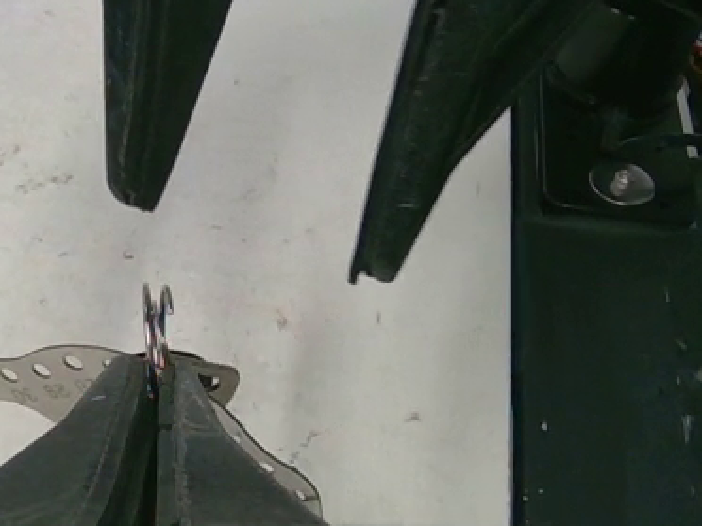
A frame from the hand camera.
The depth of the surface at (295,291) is 14.8 inches.
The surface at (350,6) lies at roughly 20.4 inches from the camera.
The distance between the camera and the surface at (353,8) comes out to 20.4 inches.
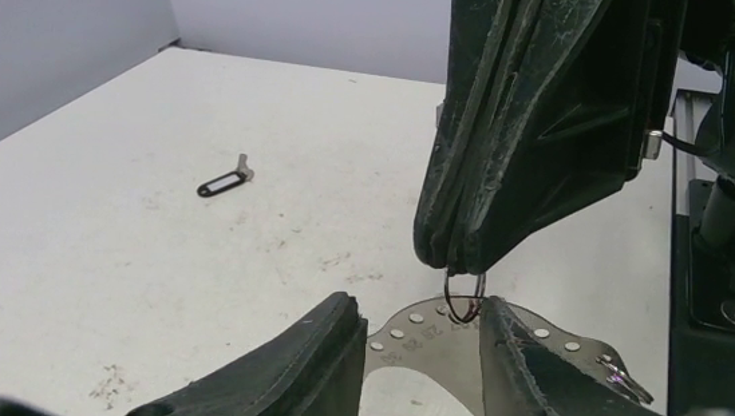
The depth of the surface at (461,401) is 14.2 inches.
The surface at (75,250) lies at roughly 20.4 inches from the camera.
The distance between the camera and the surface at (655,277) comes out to 17.2 inches.
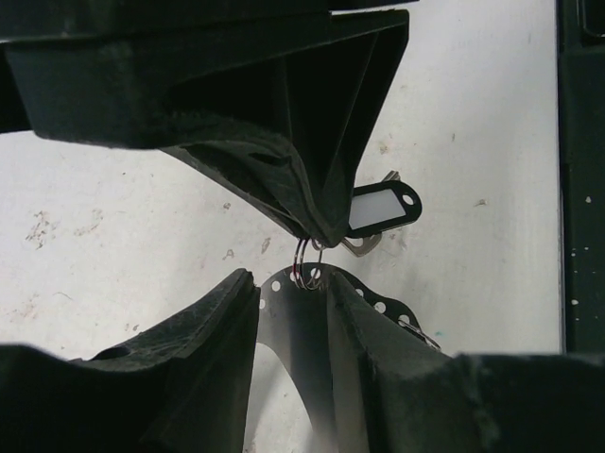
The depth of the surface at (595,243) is 7.8 inches.
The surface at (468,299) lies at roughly 7.9 inches from the camera.
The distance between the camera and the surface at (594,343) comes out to 6.9 inches.
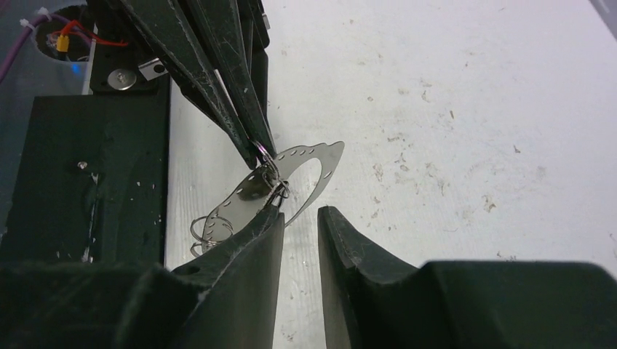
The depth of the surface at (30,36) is 14.5 inches.
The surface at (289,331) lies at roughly 11.0 inches from the camera.
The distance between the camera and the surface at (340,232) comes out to 4.2 inches.
